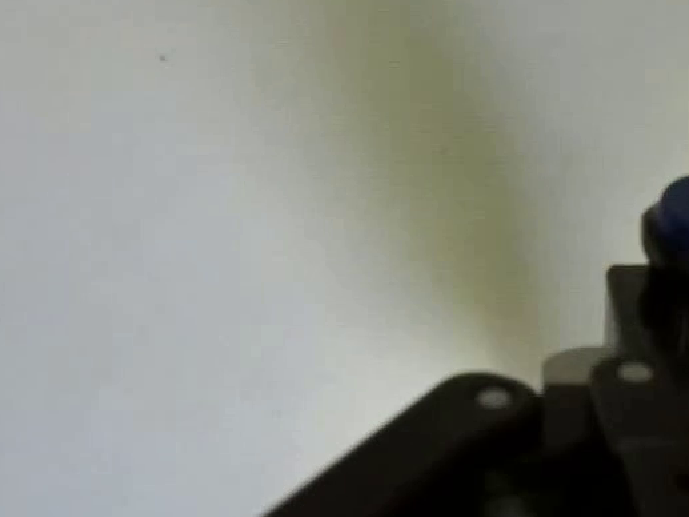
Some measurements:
Which one's further back, the spot at pixel (687, 360) or the spot at pixel (285, 281)?
the spot at pixel (285, 281)
Estimate how far from the lens the spot at pixel (573, 207) is. Give it in cm. Roughly is fine.
20 cm
Depth reading at the spot at pixel (244, 479) (cm)? Roughly is fine.
23 cm
Please tell me the depth of the spot at pixel (609, 25) as seen from the camera. Give it in cm. Roughly is fine.
19 cm
Along the viewing direction, how far away is the spot at pixel (100, 120) (cm)? Roughly is fine.
20 cm
Estimate the distance between the camera and the spot at pixel (325, 487). Give it in cm. Roughly is fine.
11 cm
